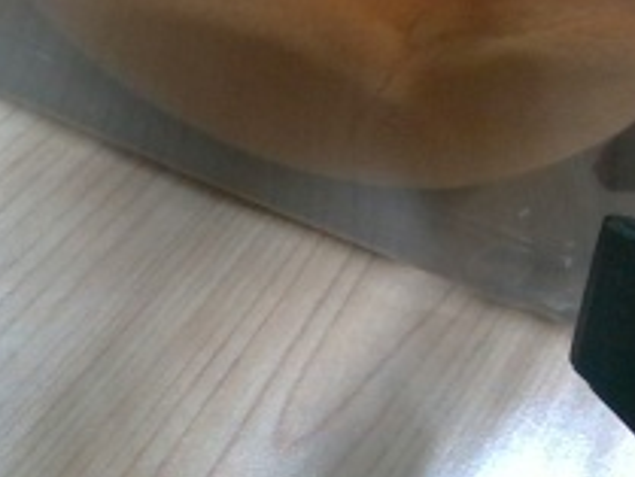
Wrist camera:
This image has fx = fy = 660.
The estimated distance from the surface at <10, 120> to the surface at <287, 156> is 6.3 centimetres.
The surface at <47, 208> and the surface at <202, 274> are 3.6 centimetres apart.
The surface at <10, 120> sits 13.9 centimetres from the camera.
The surface at <126, 432> and the surface at <271, 414> sit about 2.7 centimetres from each other.
The z-distance from the camera to the surface at <126, 432> is 11.7 centimetres.
Along the camera's viewing axis, the surface at <271, 414> is 12.5 centimetres out.
The range from the camera to the surface at <104, 265> is 13.0 centimetres.
